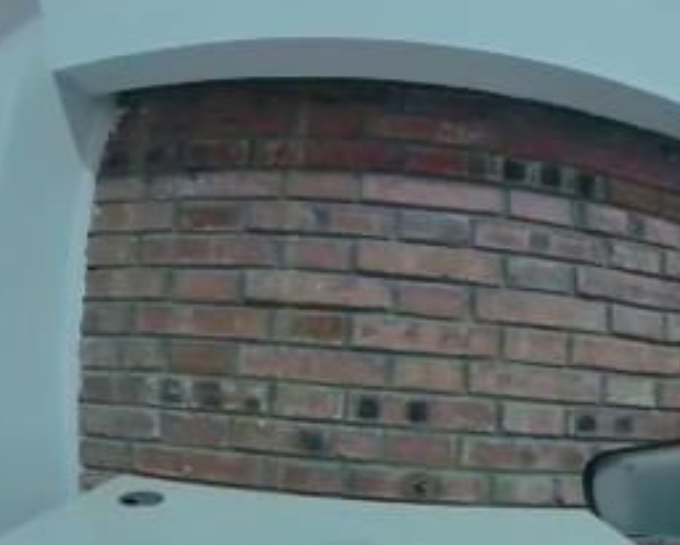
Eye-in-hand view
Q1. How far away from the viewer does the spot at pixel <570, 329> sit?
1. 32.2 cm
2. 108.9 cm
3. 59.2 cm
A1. 3

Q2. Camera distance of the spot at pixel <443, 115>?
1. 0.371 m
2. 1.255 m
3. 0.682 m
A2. 3

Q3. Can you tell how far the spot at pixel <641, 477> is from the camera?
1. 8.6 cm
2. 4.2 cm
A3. 1

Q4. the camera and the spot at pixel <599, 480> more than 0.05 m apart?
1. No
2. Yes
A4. 2

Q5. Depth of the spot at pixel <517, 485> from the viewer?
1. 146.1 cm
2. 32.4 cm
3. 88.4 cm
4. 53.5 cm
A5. 4

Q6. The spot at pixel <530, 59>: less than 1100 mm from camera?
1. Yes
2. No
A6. 1

